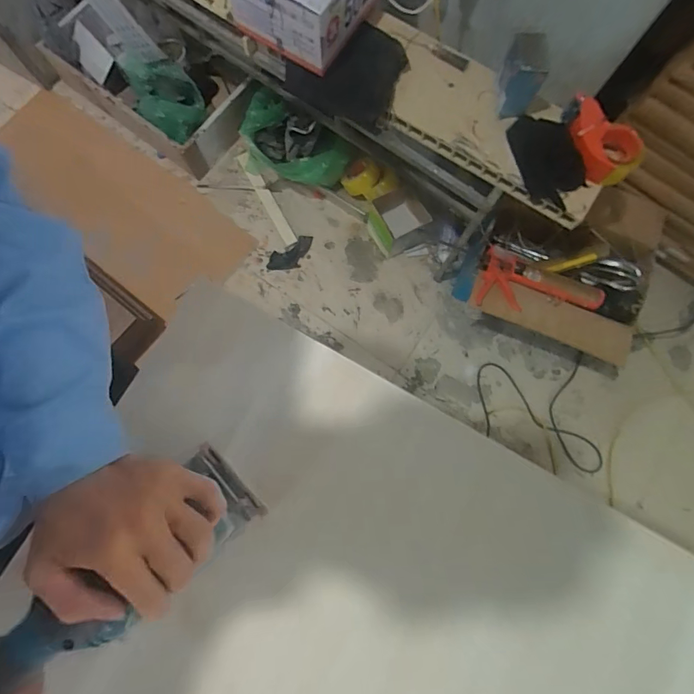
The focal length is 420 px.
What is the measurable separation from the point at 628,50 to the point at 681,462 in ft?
3.401

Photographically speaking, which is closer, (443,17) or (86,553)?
(86,553)

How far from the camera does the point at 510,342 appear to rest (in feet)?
4.168

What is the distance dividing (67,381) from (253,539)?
244 mm

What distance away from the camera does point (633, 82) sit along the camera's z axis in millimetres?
915

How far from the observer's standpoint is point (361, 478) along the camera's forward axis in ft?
1.479

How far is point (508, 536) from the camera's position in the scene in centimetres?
43.7

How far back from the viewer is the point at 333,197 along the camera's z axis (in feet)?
4.352

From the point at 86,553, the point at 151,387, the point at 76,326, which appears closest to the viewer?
the point at 86,553

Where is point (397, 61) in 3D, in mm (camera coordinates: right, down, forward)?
(102, -582, 847)

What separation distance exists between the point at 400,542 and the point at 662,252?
1165mm

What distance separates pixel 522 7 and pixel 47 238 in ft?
3.490

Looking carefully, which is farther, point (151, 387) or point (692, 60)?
point (692, 60)

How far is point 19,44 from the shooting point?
1.224 meters

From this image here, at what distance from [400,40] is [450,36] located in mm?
225

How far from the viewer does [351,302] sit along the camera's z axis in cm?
132.6

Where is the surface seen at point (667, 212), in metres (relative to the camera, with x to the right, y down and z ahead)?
(0.810, -0.340, 1.051)

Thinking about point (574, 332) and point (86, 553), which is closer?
point (86, 553)

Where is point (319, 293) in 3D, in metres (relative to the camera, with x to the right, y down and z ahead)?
(-0.089, -0.172, 1.324)

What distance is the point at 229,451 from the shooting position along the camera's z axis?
44.5 cm

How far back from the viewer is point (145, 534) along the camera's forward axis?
0.904 ft

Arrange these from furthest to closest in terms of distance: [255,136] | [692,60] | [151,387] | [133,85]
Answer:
[133,85]
[255,136]
[692,60]
[151,387]

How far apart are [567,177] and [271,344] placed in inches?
26.92
